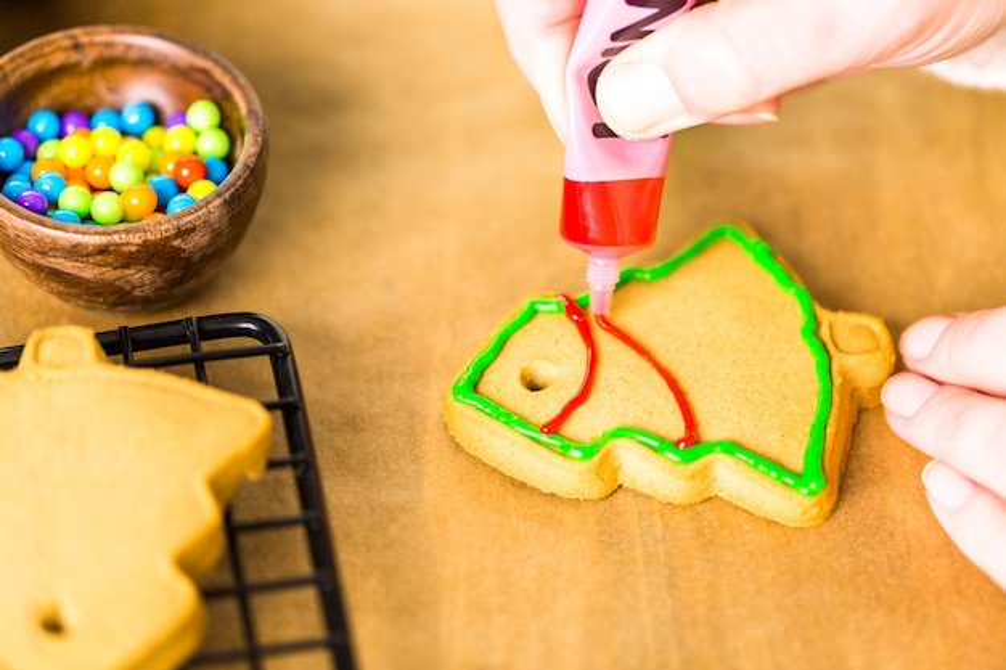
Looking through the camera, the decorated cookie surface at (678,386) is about 34.3 cm away.
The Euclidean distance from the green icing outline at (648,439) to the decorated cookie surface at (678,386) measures 1.6 cm.
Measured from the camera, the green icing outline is 33.2 cm away.
